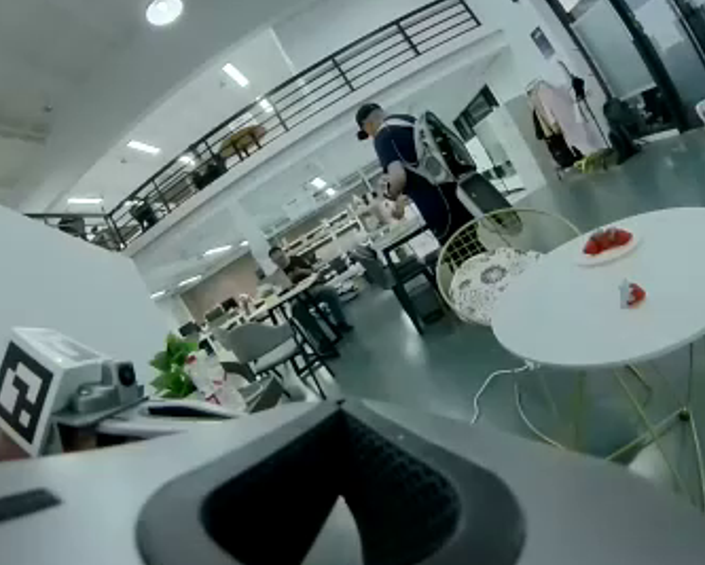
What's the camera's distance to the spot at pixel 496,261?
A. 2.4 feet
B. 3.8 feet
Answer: B
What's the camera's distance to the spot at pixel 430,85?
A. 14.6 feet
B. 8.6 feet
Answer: A
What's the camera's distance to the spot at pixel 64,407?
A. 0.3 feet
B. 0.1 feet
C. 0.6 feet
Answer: C
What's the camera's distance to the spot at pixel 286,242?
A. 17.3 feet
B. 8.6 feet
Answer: A
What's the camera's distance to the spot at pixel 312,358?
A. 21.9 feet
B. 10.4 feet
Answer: B
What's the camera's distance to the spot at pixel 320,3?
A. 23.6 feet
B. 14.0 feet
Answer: B
